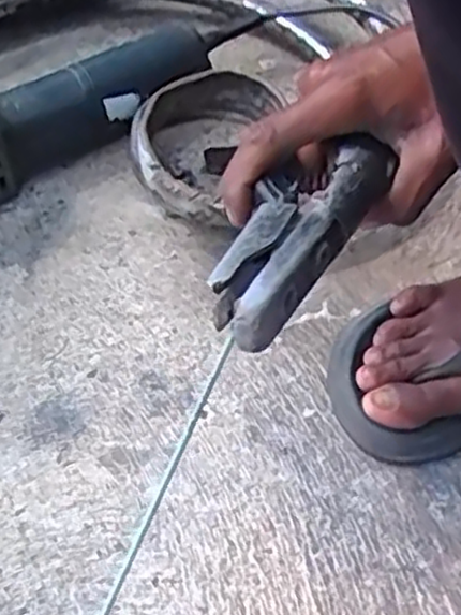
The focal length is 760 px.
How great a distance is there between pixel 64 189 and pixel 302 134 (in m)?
0.285

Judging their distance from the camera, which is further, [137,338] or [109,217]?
[109,217]

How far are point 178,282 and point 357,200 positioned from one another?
0.214 meters

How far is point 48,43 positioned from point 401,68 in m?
0.428

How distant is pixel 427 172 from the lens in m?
0.388

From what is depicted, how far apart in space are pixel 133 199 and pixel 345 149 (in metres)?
0.256

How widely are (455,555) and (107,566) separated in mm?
204

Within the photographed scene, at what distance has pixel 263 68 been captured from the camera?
69.9cm

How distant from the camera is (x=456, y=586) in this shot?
16.89 inches

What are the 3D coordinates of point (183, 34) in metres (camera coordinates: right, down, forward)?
(-0.040, -0.220, 0.650)

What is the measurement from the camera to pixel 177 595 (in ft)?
1.387

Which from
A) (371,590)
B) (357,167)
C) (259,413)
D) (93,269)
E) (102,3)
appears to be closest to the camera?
(357,167)

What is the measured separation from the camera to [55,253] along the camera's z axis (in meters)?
0.571

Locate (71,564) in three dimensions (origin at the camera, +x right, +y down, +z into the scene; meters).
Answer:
(-0.094, 0.152, 0.431)

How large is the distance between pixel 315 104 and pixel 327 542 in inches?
9.62

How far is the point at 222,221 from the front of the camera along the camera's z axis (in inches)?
20.85

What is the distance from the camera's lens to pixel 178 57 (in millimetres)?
641

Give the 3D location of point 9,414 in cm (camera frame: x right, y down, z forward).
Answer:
(-14.7, 7.1, 49.1)

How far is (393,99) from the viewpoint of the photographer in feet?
1.248

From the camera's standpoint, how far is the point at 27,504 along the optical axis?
45.4 centimetres

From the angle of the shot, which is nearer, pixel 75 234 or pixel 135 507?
pixel 135 507

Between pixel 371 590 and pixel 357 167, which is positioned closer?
pixel 357 167

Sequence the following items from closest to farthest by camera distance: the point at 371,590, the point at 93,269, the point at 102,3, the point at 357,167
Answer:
the point at 357,167 → the point at 371,590 → the point at 93,269 → the point at 102,3
